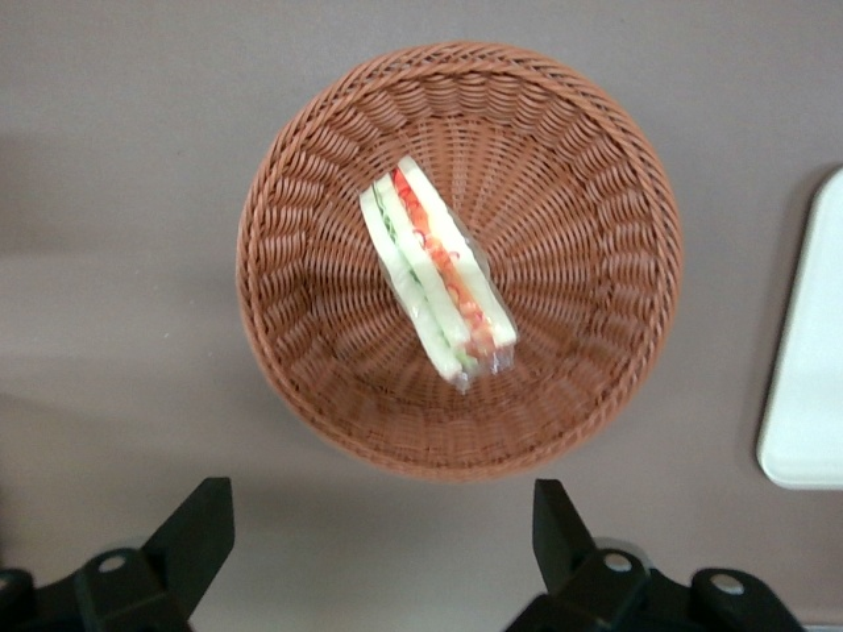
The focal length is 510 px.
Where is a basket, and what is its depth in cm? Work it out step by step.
Pixel: (589, 184)
Opposite edges: (236, 260), (681, 260)
Span in the image = 681 - 236 = 445 px
Real span ~ 28.8 cm
Depth = focal length * real span / span in the image = 510 * 28.8 / 445 = 33.0 cm
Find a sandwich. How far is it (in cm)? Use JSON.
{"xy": [436, 273], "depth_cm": 29.0}
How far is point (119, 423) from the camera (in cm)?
42.0
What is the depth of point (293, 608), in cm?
47.2
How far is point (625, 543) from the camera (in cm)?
45.6
